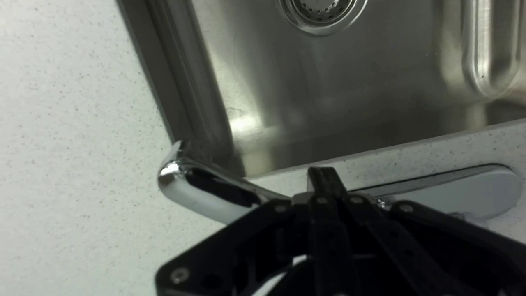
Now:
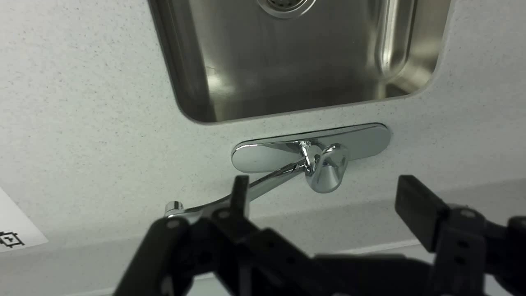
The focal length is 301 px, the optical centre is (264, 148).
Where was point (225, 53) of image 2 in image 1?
[252, 88]
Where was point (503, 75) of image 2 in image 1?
out of view
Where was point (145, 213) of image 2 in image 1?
out of view
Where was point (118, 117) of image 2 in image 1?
[101, 180]
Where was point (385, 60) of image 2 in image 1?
[481, 72]
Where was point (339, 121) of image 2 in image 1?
[428, 166]
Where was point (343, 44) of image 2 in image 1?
[412, 59]
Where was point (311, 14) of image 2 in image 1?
[360, 24]
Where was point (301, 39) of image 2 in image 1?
[352, 59]
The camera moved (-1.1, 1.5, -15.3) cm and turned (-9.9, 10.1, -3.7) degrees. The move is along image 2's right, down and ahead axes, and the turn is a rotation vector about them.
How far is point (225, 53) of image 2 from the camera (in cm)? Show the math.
In image 1: (252, 88)
Lens distortion: small
Corrected for the turn = (252, 88) rotated by (9.9, -10.1, 3.7) degrees = (202, 27)
Parallax in y = 27 − 53 = -26 px
Pixels from centre = 27 − 148 = -121 px
Depth = (focal length × move down − pixels from centre × move ahead) ÷ parallax = (301 × 1.5 − (-121) × (-15.3)) ÷ (-26) = (451.5 − 1851.3) ÷ (-26) = -1399.8 ÷ (-26) = 53.8 cm
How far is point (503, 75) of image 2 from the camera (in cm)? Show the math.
In image 1: out of view, so can't triangulate
Estimated depth ≈ 45.3 cm
